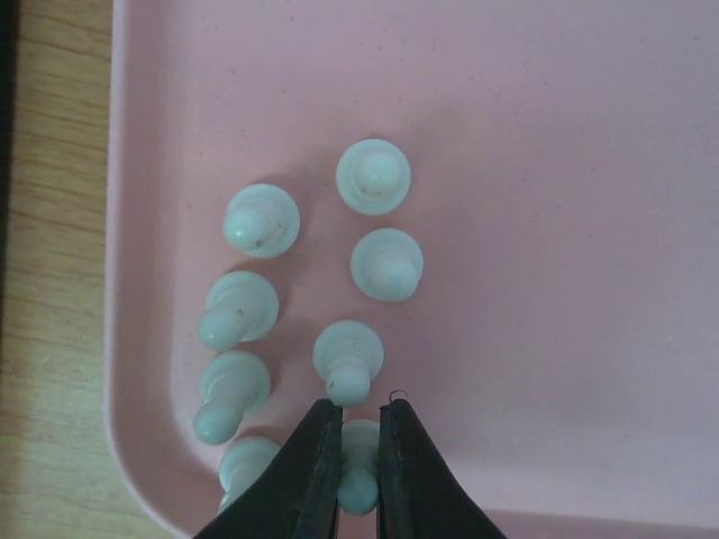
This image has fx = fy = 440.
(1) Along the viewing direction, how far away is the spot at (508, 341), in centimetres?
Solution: 10
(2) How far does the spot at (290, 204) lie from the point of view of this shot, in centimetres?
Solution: 9
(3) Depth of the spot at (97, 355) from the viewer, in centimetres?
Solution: 10
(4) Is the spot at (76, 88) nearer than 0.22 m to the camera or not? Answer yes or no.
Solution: Yes
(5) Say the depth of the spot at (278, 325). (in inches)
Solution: 4
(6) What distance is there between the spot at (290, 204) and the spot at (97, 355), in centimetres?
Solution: 6
